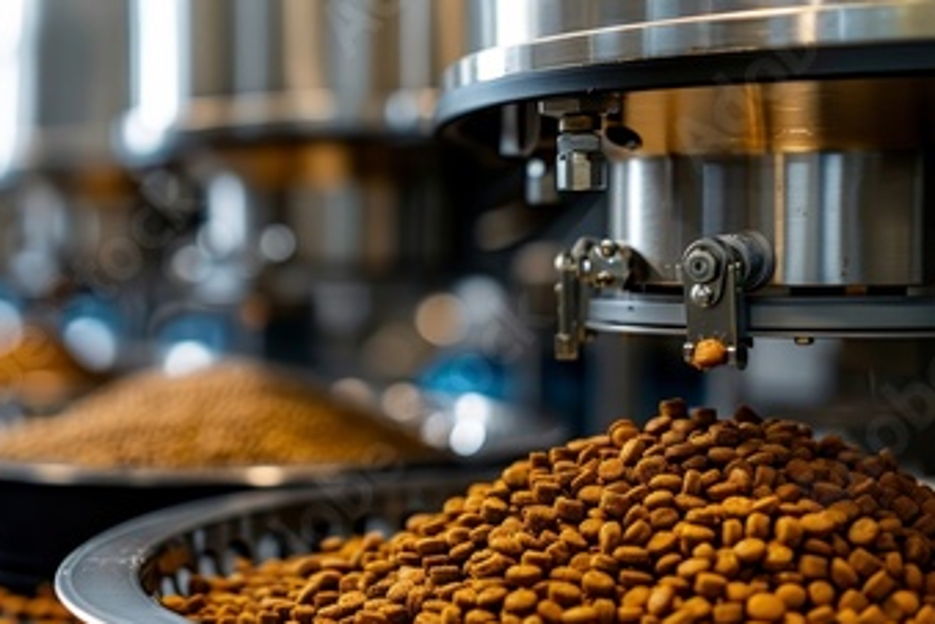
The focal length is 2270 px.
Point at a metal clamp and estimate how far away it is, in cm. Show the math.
Pixel: (721, 296)
Opposite edges: (707, 368), (735, 236)
Size in the image = √((735 − 707)² + (368 − 236)²) = 135 px
Real size ≈ 4.4 cm
Depth = focal length × real size ÷ size in the image = 2270 × 4.4 ÷ 135 = 74.0 cm
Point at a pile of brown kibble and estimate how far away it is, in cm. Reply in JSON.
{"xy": [205, 423], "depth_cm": 121.7}
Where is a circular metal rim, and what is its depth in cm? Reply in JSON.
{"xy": [848, 316], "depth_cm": 74.2}
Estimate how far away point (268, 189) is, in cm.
140.4
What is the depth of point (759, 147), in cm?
75.7
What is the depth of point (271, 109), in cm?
130.6
